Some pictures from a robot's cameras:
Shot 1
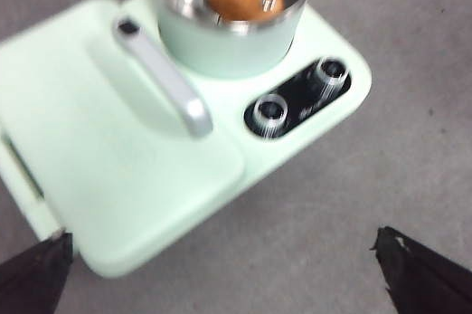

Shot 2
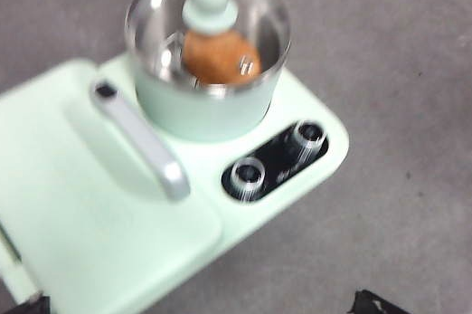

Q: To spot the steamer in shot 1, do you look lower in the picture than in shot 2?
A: no
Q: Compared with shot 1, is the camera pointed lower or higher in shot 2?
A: higher
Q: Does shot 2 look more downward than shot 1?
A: no
